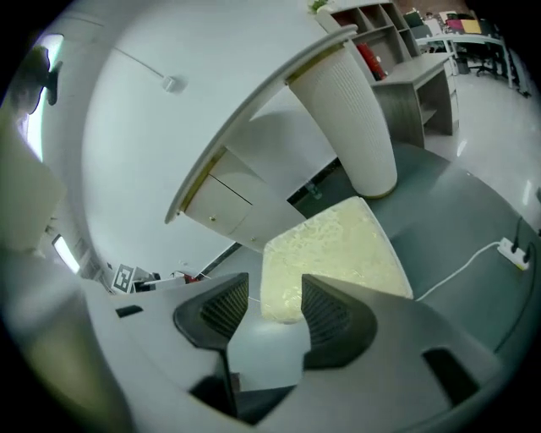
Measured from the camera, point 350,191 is 0.802 metres away.
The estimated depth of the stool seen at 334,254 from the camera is 0.252 metres.
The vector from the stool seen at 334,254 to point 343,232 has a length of 0.055 metres.
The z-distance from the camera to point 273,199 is 0.685 metres.
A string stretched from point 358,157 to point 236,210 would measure 0.607 metres.
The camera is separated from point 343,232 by 0.264 metres.
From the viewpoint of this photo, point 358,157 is 0.495 metres away.
